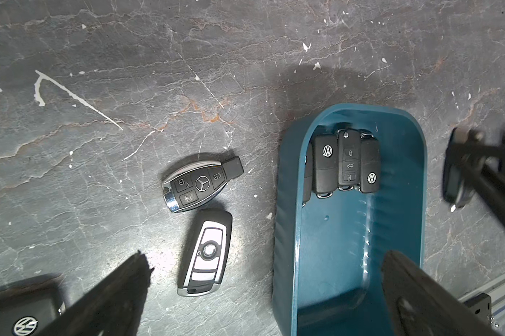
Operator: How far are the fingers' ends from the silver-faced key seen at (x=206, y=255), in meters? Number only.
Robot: 0.144
